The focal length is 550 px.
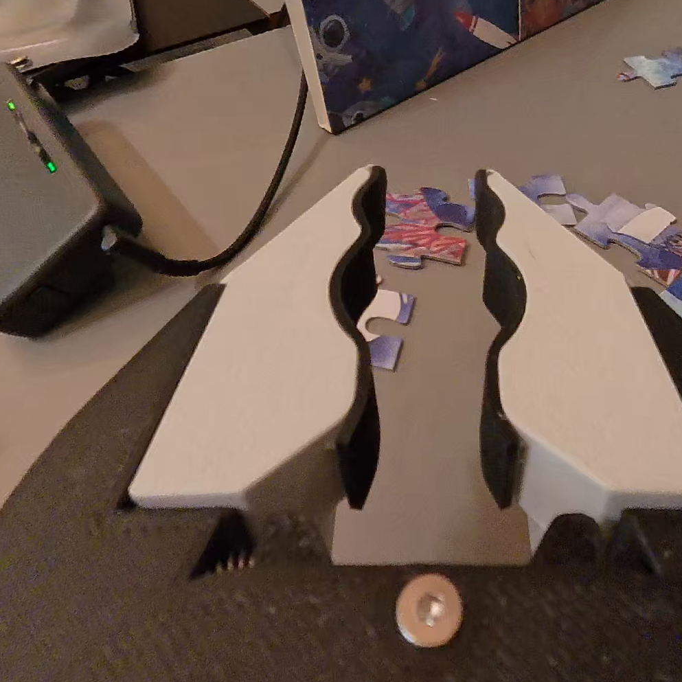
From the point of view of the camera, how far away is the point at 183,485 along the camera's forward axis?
0.073 meters

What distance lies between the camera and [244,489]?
0.234ft

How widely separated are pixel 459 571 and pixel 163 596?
29 millimetres

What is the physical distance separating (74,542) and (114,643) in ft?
0.050

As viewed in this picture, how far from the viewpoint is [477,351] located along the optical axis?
205mm

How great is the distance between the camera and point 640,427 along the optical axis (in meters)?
0.069

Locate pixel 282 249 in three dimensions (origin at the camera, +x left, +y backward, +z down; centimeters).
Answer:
(1.0, -10.6, -1.8)

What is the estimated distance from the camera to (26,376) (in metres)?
0.225

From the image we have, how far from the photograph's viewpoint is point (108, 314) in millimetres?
235

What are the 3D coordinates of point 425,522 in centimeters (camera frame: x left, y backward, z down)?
(-2.8, -17.9, 5.2)

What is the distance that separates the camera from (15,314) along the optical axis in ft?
0.716

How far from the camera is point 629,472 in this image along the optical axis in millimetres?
65

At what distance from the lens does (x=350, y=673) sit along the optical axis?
53mm

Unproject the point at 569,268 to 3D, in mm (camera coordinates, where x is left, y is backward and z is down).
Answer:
(-42, -93, -13)
